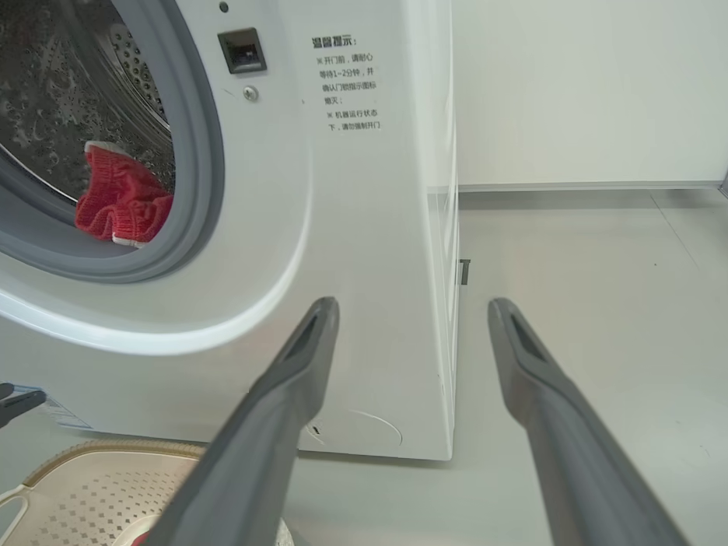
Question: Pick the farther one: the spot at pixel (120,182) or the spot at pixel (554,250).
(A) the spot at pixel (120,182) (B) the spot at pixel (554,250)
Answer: (B)

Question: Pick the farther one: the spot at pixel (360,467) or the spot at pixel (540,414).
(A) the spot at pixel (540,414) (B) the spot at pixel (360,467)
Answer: (B)

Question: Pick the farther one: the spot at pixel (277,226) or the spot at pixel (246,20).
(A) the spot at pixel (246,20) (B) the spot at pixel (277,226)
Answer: (B)

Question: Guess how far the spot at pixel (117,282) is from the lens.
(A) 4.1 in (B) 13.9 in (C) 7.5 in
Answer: (B)

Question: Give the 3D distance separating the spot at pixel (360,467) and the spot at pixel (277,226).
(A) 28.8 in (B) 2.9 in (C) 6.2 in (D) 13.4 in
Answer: (D)

